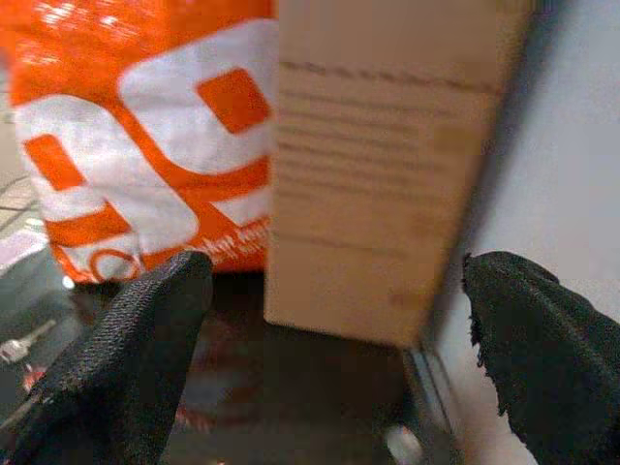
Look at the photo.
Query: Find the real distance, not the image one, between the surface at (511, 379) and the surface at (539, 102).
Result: As the crow flies, the surface at (511, 379) to the surface at (539, 102) is 10.3 in.
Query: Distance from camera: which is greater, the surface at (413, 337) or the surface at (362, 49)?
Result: Ranking the surface at (413, 337) and the surface at (362, 49) by depth, the farther comes out as the surface at (413, 337).
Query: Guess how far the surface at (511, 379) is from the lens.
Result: In camera coordinates, the surface at (511, 379) has a depth of 3.2 in.
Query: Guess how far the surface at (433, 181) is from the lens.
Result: Along the camera's viewing axis, the surface at (433, 181) is 12.6 in out.
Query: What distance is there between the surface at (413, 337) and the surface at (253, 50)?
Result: Going straight from the surface at (413, 337) to the surface at (253, 50) covers 13.0 in.
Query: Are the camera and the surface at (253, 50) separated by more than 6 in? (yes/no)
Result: yes
